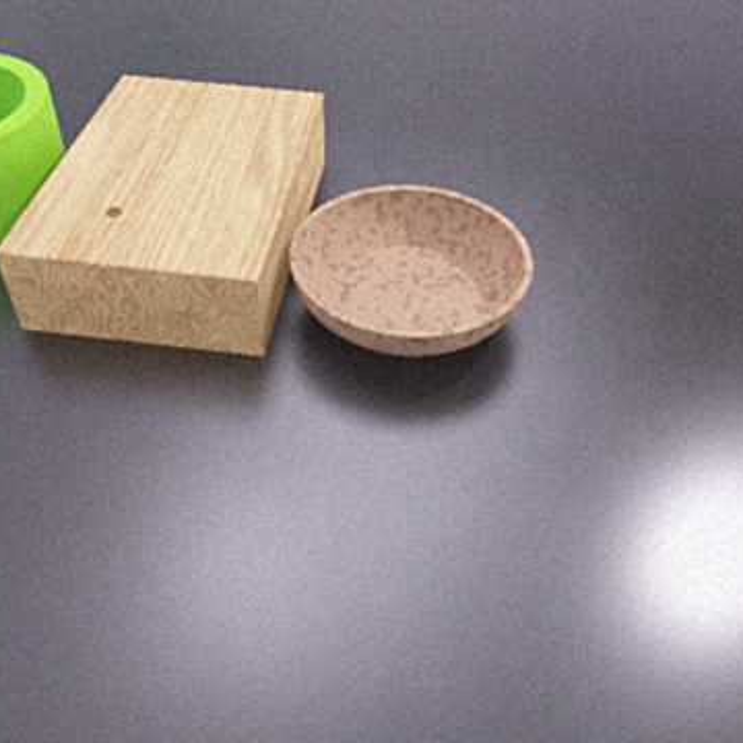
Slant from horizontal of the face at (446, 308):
0°
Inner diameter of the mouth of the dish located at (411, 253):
9.3 centimeters
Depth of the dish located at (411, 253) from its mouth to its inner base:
2.2 centimeters
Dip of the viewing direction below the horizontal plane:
46°
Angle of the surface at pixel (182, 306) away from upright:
0°
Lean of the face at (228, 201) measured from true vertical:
90°
